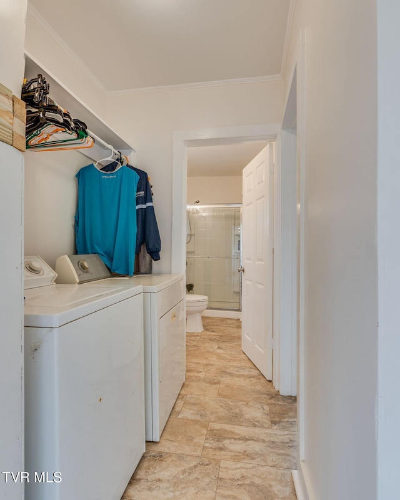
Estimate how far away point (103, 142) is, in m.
1.795
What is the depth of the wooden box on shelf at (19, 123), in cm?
66.6
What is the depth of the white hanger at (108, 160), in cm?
200.4
